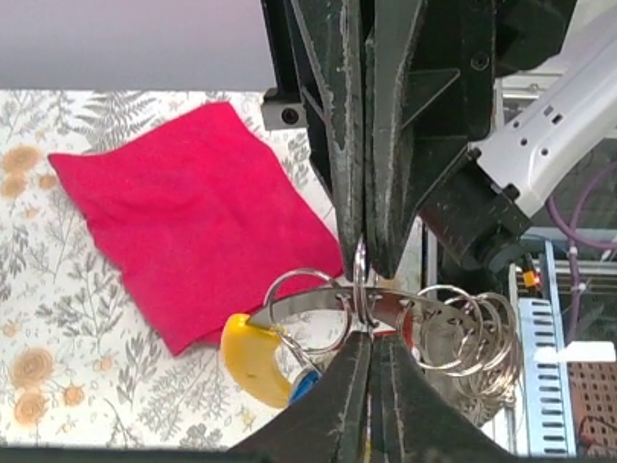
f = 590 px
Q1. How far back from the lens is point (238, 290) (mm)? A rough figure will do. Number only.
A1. 575

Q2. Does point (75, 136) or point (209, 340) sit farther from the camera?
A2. point (75, 136)

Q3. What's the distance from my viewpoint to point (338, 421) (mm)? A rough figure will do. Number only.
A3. 86

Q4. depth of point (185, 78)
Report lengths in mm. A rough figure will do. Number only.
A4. 842

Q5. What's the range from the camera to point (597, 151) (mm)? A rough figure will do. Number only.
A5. 672

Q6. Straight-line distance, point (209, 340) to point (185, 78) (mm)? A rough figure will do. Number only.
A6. 423

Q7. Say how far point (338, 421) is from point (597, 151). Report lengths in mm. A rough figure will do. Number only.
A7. 687

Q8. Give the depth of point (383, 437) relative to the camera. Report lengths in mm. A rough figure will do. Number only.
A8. 81

